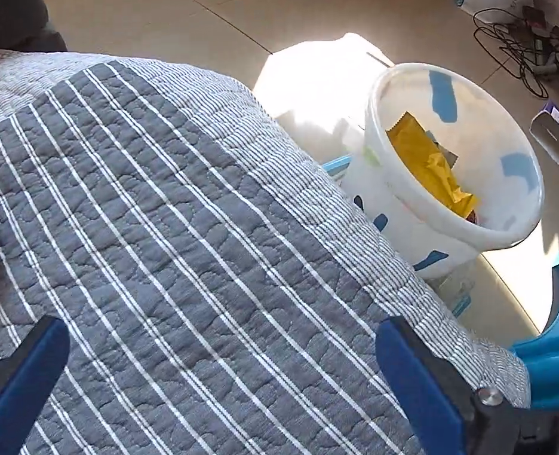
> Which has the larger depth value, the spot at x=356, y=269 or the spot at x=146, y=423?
spot at x=356, y=269
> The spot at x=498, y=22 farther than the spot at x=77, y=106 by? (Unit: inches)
26.5
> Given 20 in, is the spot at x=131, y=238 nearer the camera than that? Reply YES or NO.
YES
